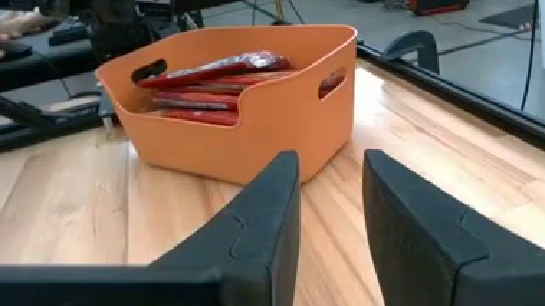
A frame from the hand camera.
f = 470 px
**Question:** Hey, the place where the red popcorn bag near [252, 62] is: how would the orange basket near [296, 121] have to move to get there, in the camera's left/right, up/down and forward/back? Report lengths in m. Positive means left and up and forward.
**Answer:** +0.049, +0.060, +0.089

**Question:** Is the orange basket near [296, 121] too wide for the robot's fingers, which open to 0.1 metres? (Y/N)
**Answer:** Y

